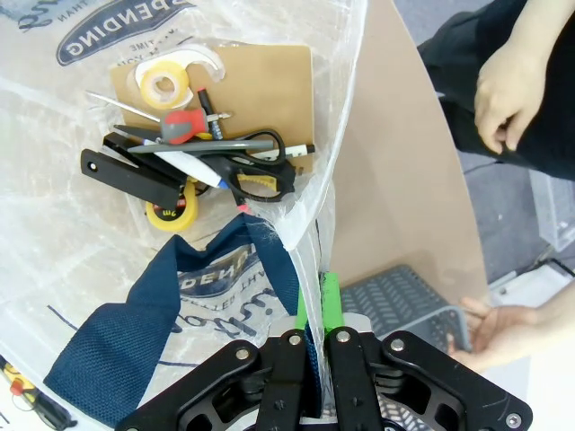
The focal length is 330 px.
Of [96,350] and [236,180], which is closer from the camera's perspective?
[96,350]

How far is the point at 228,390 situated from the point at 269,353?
19 mm

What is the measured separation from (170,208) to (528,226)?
178.1 centimetres

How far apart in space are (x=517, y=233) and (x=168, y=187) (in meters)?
1.727

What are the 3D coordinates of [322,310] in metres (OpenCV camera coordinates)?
(0.013, 0.034, 0.120)

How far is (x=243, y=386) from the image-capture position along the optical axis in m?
0.092

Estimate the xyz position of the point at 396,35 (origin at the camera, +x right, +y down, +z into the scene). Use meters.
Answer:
(0.132, -0.227, 0.336)

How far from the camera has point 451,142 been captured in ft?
1.253

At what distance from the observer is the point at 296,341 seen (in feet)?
0.341

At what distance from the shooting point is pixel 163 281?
0.662 feet

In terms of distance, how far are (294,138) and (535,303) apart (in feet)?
5.015

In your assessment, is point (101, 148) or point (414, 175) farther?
point (414, 175)

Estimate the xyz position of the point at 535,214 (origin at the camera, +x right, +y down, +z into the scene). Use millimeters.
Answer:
(1332, -41, 1394)

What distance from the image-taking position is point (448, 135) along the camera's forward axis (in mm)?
379

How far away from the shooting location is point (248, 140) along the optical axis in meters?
0.308

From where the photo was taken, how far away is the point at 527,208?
1.380m

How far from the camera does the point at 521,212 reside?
4.536ft

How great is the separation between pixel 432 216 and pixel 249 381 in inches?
15.21

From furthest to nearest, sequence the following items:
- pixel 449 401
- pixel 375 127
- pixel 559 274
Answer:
pixel 559 274
pixel 375 127
pixel 449 401

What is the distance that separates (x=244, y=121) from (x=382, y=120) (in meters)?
0.171

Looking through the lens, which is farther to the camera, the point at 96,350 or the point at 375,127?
the point at 375,127

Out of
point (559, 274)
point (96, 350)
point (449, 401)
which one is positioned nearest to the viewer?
point (449, 401)

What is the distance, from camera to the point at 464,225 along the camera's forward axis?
1.380ft
